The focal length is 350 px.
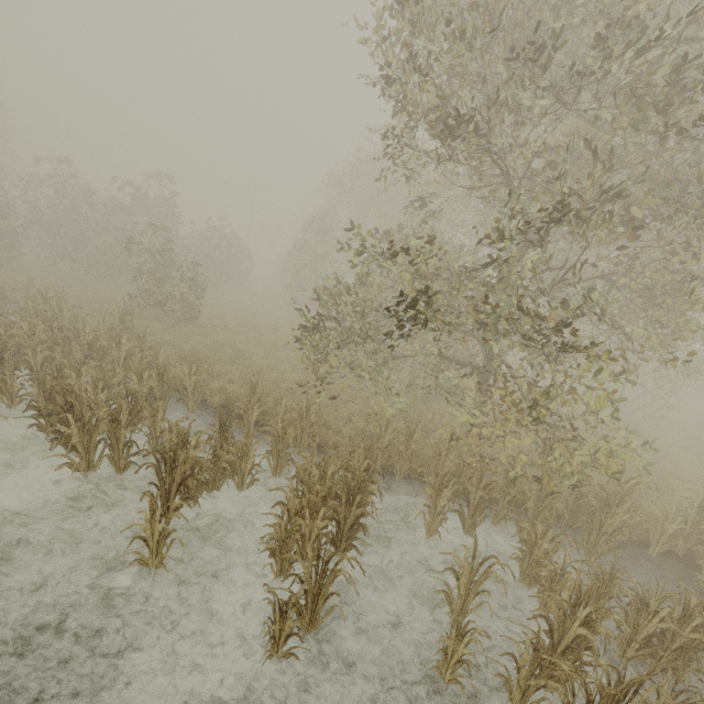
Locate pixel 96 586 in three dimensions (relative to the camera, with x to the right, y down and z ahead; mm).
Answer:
(-3778, 3469, 5199)

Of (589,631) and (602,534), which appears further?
(602,534)

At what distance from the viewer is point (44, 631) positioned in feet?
14.9

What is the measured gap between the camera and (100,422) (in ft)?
22.3

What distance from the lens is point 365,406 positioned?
12.3 m

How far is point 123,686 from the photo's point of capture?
415 cm

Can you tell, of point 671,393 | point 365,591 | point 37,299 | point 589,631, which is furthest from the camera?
point 671,393

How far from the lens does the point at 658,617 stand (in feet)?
16.6

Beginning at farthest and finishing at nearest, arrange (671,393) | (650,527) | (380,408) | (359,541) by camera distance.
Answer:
(671,393) → (380,408) → (650,527) → (359,541)

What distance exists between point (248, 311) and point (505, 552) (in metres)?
18.9

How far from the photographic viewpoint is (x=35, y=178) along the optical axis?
21.9 m

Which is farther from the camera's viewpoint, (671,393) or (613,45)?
(671,393)

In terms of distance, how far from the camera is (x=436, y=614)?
5.71m

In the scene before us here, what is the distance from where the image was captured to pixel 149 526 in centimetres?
518

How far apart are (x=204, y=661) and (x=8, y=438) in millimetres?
7070

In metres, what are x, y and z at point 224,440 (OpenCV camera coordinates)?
(-2.66, 1.86, 7.38)

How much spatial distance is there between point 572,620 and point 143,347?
12.1 m

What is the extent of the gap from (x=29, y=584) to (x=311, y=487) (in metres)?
4.24

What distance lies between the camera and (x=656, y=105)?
454 centimetres

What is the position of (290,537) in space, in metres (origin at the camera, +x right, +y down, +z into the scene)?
(-0.94, 2.85, 5.41)

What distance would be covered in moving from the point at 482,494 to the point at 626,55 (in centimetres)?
686

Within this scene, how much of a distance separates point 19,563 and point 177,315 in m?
12.2

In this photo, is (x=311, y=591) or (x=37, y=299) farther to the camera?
(x=37, y=299)
